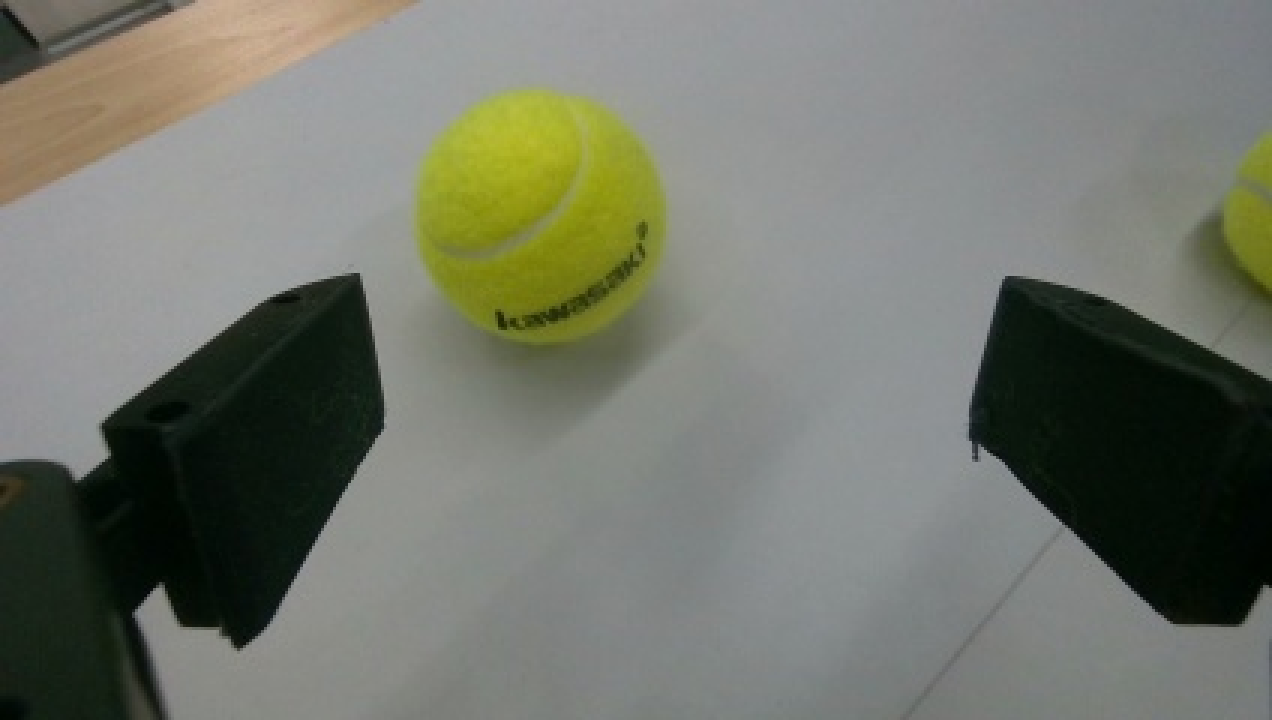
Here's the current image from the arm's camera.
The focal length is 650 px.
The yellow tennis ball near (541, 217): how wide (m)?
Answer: Just about 0.060 m.
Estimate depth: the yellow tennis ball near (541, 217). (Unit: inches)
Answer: That's 5.7 in.
